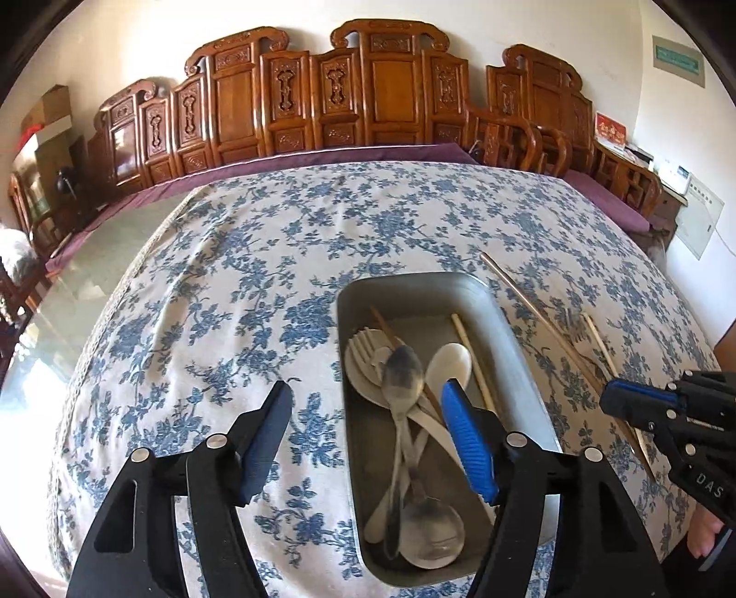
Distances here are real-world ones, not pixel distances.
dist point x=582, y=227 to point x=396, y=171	40 cm
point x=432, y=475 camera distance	17 cm
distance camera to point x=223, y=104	90 cm
